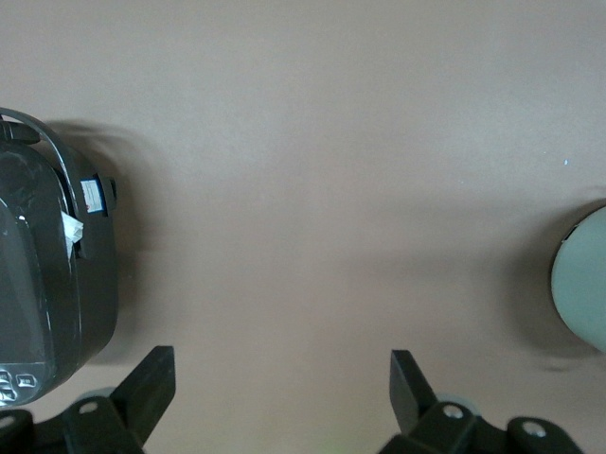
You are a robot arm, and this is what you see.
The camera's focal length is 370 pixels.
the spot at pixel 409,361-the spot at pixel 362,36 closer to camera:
the spot at pixel 409,361
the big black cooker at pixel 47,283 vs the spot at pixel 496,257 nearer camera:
the big black cooker at pixel 47,283
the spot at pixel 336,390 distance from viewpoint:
25.4in
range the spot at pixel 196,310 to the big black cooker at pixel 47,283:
9.1in
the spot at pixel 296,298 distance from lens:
24.3in
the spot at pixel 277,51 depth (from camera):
21.9in
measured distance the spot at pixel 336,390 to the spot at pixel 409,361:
21.6in
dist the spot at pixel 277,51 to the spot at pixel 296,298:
15.5in
